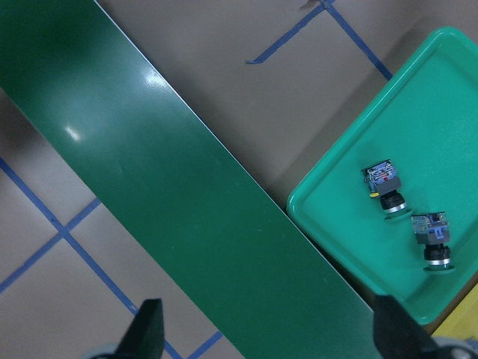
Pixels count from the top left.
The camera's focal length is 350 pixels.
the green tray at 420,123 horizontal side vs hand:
right
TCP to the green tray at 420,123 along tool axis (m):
0.33
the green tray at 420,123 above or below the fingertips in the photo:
above
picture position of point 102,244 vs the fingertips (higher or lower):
higher
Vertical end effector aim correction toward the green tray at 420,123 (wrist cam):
up
